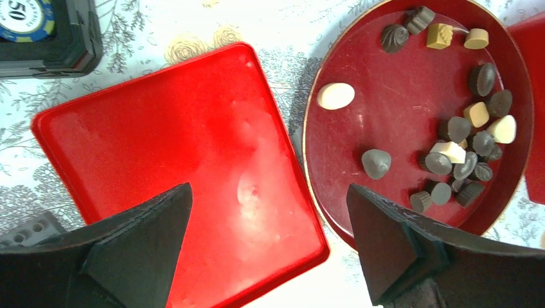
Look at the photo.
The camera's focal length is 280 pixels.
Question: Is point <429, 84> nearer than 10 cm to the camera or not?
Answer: No.

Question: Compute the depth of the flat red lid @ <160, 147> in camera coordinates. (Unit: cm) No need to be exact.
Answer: About 26 cm.

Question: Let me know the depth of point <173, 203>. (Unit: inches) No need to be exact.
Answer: About 5 in.

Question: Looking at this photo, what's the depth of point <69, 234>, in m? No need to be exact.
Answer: About 0.08 m.

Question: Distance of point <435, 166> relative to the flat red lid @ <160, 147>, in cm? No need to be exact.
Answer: About 30 cm.

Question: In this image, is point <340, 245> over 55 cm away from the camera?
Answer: No.

